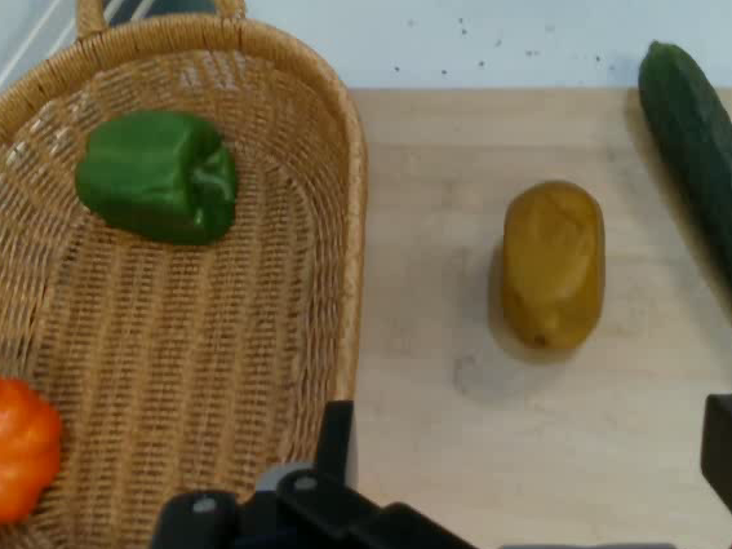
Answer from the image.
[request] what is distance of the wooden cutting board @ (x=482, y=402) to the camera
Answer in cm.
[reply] approx. 41.0 cm
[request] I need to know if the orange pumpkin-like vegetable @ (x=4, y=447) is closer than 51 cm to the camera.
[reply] yes
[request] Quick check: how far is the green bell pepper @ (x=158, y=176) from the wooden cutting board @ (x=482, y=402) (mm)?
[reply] approx. 217 mm
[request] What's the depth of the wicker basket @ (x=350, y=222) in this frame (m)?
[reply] approx. 0.383 m
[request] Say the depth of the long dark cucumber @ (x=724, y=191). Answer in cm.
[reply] approx. 39.3 cm
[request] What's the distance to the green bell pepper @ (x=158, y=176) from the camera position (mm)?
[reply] approx. 439 mm
